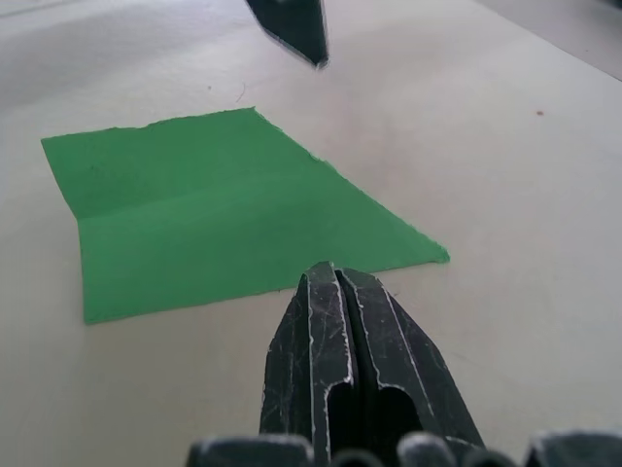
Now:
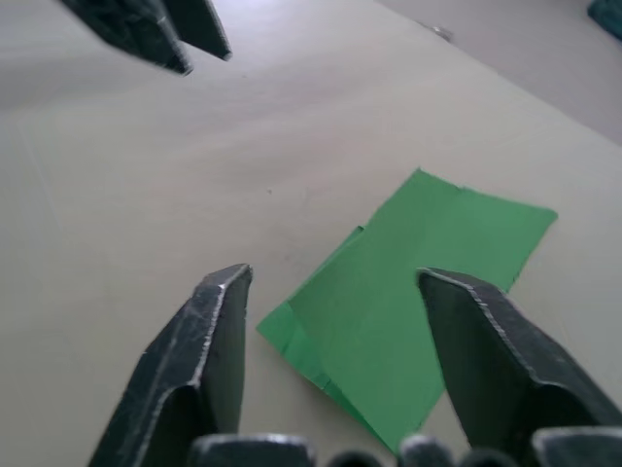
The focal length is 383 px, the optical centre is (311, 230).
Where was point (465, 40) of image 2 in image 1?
out of view
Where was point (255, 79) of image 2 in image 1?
out of view
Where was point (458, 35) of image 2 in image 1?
out of view
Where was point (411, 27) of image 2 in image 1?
out of view
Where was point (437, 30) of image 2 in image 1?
out of view
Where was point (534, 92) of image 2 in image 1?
out of view
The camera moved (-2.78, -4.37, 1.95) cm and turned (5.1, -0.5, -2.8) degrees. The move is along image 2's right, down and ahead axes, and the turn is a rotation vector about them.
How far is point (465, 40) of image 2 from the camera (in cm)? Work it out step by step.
Same point in image 1: out of view, so can't triangulate
Estimated depth ≈ 35.1 cm
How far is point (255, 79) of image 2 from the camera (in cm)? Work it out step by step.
Same point in image 1: out of view, so can't triangulate
Estimated depth ≈ 29.3 cm
